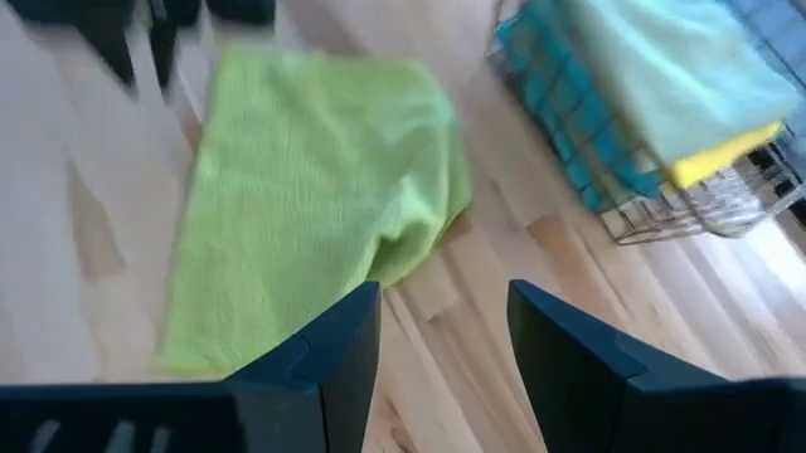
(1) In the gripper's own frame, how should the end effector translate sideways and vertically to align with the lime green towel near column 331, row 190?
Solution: 8.2 cm left, 4.2 cm down
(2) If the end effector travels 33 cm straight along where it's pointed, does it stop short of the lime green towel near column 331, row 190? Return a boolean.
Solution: false
